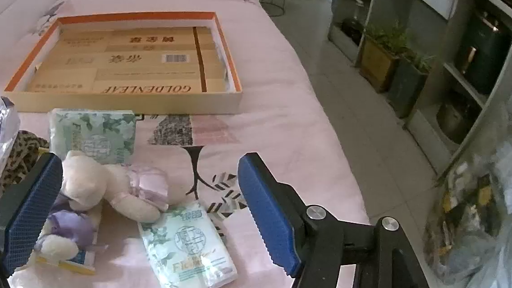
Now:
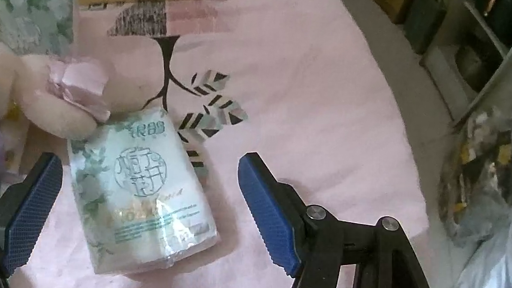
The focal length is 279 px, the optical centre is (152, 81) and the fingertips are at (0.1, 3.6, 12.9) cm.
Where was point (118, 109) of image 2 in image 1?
[171, 202]
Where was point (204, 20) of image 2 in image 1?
[219, 134]
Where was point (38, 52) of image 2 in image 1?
[112, 161]
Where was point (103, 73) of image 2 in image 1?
[165, 181]
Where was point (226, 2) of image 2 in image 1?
[234, 116]
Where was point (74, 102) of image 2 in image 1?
[145, 199]
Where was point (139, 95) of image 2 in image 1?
[181, 192]
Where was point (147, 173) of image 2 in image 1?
[194, 241]
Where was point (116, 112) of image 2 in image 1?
[170, 204]
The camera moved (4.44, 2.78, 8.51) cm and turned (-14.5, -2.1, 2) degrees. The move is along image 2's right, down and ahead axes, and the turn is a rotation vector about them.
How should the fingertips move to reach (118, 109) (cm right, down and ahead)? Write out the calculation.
Same point in image 1: (171, 202)
Lens distortion: small
Corrected for the turn = (171, 202) rotated by (14.5, 2.1, -2) degrees = (182, 124)
Parallax in x = 182 - 118 = 64 px
Pixels from centre = 182 - 152 = 30 px
Depth = (focal length · move right - pixels from centre · move ahead) / parallax = (279 · 4.44 - 30 · 8.51) / 64 = (1238.76 - 255.3) / 64 = 983.46 / 64 = 15.4 cm
Right of the camera = (x - centre x) · depth / focal length = (118 - 152) · 15.4 / 279 = -1.9 cm
Down from the camera = (y - centre y) · depth / focal length = (109 - 81) · 15.4 / 279 = 1.5 cm
From the fingertips = (right, down, depth) - fingertips = (-1.9, 1.5, 15.4) - (0.1, 3.6, 12.9) = (-2.0, -2.1, 2.5) cm
If I closed now, would that point be between the fingertips? no
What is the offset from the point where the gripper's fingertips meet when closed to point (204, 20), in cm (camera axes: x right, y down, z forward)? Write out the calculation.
Same point in image 1: (219, 134)
Lens distortion: too large to triangulate
Depth ≈ 22.1 cm
Right of the camera ≈ 4.3 cm
Down from the camera ≈ -5.0 cm
From the fingertips = (right, down, depth) - fingertips = (4.3, -5.0, 22.1) - (0.1, 3.6, 12.9) = (4.2, -8.6, 9.2) cm
If I closed now, would that point be between the fingertips? no
